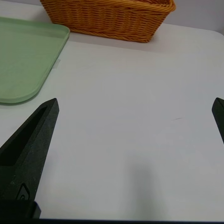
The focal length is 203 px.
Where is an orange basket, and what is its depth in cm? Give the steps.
Position in the image: (109, 15)
Edge pixels: (51, 21), (163, 21)
Span in the image = 163 - 51 = 112 px
Actual span: about 24.3 cm
Depth = focal length * actual span / span in the image = 203 * 24.3 / 112 = 44.0 cm
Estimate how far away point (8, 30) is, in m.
0.418
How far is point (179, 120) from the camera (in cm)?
27.9
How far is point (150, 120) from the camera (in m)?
0.272
